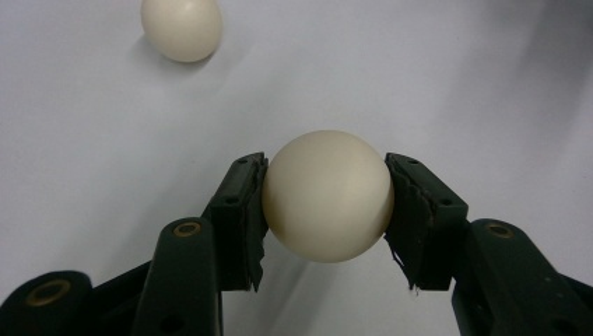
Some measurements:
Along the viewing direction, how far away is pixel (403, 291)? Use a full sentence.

From where the picture was taken, pixel (403, 291) is about 14.4 centimeters away.

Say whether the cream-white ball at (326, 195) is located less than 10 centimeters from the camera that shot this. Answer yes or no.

Yes.

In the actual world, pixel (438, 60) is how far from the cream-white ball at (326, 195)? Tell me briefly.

Straight-line distance, pixel (438, 60) to the cream-white ball at (326, 195): 16.0 centimeters.

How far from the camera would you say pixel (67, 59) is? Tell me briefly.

The z-distance from the camera to pixel (67, 59) is 17.0 centimeters.

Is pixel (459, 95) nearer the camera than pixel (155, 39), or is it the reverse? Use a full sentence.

Out of pixel (459, 95) and pixel (155, 39), closest to the camera is pixel (155, 39).

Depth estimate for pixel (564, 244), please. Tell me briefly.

The depth at pixel (564, 244) is 15.7 centimeters.

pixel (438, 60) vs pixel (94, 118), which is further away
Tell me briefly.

For pixel (438, 60) versus pixel (94, 118), the deeper object is pixel (438, 60).

